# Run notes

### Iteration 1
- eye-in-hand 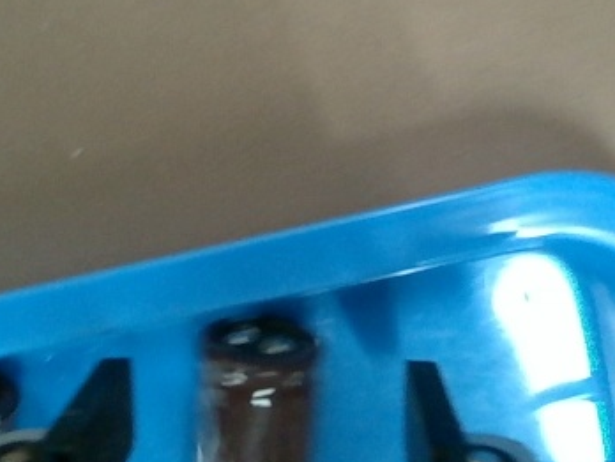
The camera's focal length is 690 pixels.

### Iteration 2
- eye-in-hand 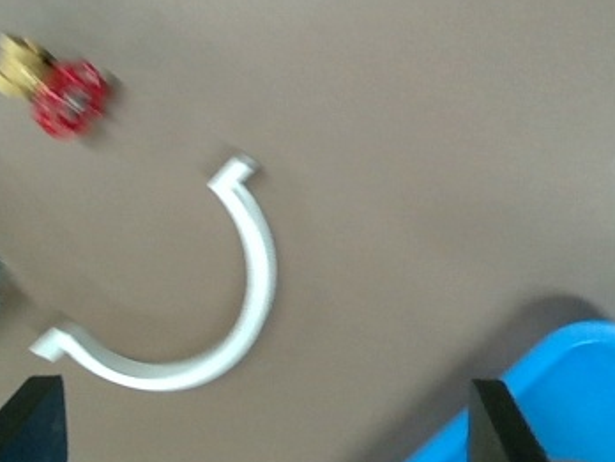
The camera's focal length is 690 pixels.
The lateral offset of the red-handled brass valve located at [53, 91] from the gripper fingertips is 146 mm to the left.
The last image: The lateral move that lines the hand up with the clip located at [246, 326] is 31 mm to the left.
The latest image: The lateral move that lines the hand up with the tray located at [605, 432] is 200 mm to the right.
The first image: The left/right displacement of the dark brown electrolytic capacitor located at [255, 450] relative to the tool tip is 2 mm to the left.
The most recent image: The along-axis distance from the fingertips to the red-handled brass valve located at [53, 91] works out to 259 mm.
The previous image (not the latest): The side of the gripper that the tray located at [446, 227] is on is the right.
